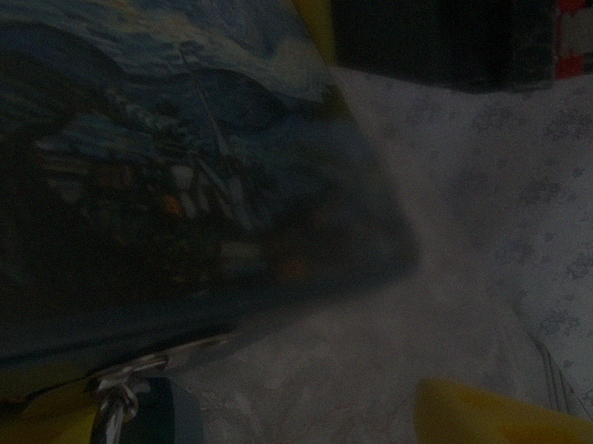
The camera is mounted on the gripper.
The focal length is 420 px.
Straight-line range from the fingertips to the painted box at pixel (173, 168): 60 mm.
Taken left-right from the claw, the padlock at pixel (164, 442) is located 24 mm left.
